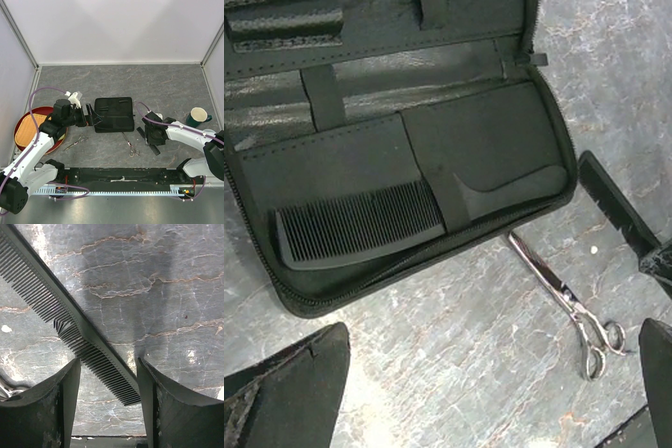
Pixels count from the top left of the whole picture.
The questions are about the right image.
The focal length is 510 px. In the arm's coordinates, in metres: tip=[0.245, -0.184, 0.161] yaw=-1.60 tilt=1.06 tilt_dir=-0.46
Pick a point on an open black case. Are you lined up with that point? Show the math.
Open black case: at (376, 74)
Where the gripper would land if lowered vertically: (335, 314)
Gap right in the image ≈ 0.021 m
Gap up in the image ≈ 0.131 m
Image right, in the arm's axes = (cos(yaw), sin(yaw)) = (cos(-1.60), sin(-1.60)) = (-0.029, -1.000)
Image up, in the arm's axes = (-sin(yaw), cos(yaw)) = (1.000, -0.029)
Move = gap right × image right + gap up × image up = 0.021 × (-0.029, -1.000) + 0.131 × (1.000, -0.029) = (0.130, -0.025) m
New position = tip + move = (0.245, -0.184) + (0.130, -0.025) = (0.375, -0.209) m
Length of the move = √(0.130² + (-0.025)²) = 0.132 m
Lined up (within 0.02 m)? 0.132 ≥ 0.02, so no
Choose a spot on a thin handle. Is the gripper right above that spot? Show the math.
Thin handle: at (618, 204)
Where the gripper would land if lowered vertically: (335, 314)
Gap right in the image ≈ 0.238 m
Gap up in the image ≈ 0.081 m
Image right, in the arm's axes = (cos(yaw), sin(yaw)) = (cos(-1.60), sin(-1.60)) = (-0.029, -1.000)
Image up, in the arm's axes = (-sin(yaw), cos(yaw)) = (1.000, -0.029)
Move = gap right × image right + gap up × image up = 0.238 × (-0.029, -1.000) + 0.081 × (1.000, -0.029) = (0.074, -0.240) m
New position = tip + move = (0.245, -0.184) + (0.074, -0.240) = (0.319, -0.424) m
Length of the move = √(0.074² + (-0.240)²) = 0.251 m
Lined up (within 0.02 m)? 0.251 ≥ 0.02, so no
